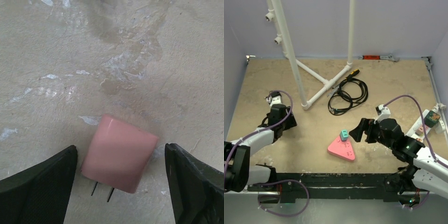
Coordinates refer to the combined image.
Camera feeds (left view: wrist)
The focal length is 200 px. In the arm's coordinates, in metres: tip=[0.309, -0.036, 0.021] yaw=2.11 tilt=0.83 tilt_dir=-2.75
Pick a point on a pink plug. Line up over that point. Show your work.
Pink plug: at (120, 160)
Going straight down, the gripper lands at: (123, 146)
Error right in the picture ≈ -0.004 m
Error up in the picture ≈ -0.006 m
Picture right, in the arm's axes = (cos(yaw), sin(yaw)) = (cos(2.11), sin(2.11)) = (-0.513, 0.858)
Picture up, in the arm's axes = (-sin(yaw), cos(yaw)) = (-0.858, -0.513)
Move = error right · picture right + error up · picture up = -0.004 · (-0.513, 0.858) + (-0.006) · (-0.858, -0.513) = (0.007, 0.000) m
New position = tip + move = (0.309, -0.036) + (0.007, 0.000) = (0.316, -0.036) m
Distance to move = √(0.007² + 0.000²) = 0.007 m
Lined up to begin with (within 0.02 m)? 0.007 < 0.02, so yes
